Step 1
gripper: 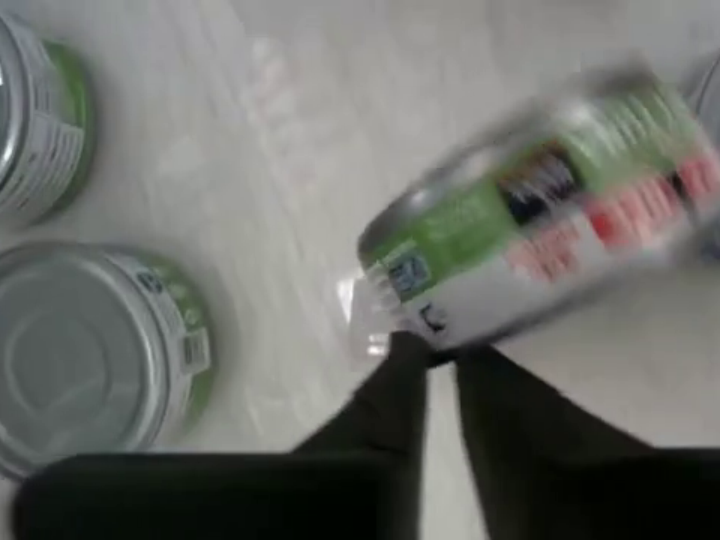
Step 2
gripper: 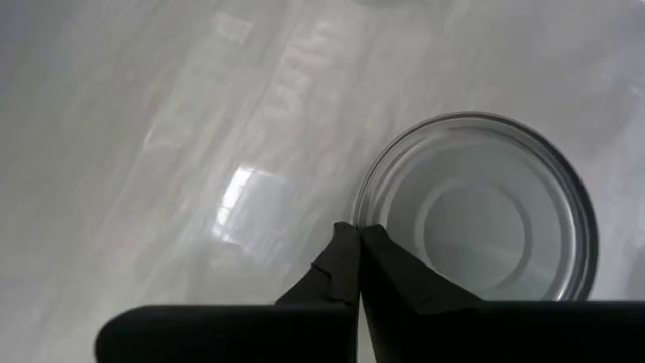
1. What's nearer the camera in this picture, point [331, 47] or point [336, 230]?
point [336, 230]
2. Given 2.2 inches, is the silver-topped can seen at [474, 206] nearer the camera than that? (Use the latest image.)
no
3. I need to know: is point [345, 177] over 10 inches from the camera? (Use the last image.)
no
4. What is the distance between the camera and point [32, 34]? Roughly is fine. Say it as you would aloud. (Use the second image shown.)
five inches
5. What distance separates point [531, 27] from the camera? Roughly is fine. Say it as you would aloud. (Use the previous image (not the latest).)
six inches
